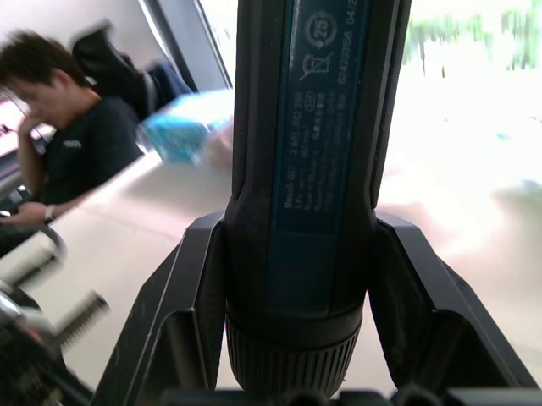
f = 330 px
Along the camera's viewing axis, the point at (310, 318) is 0.078m out.
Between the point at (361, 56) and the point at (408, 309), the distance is 0.049m.
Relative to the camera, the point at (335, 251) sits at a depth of 0.073m.
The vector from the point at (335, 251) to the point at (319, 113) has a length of 0.030m.
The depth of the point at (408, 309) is 0.064m.
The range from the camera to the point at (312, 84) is 0.063m.
